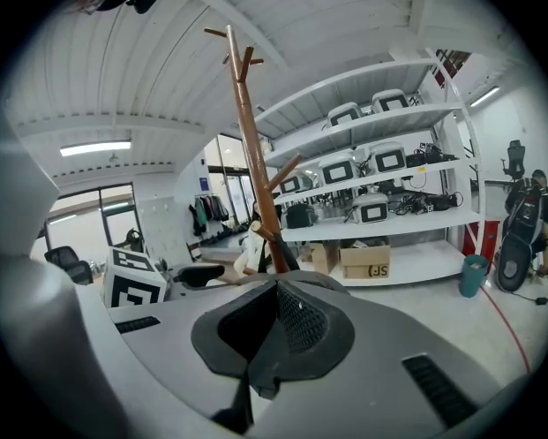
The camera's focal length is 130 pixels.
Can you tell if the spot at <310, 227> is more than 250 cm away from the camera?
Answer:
no
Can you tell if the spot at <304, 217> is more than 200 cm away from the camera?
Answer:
no
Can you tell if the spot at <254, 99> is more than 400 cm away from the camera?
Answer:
no
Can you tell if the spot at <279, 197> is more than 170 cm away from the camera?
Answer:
no
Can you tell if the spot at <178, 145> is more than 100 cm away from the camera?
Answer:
yes
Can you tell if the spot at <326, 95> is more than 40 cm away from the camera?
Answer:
yes
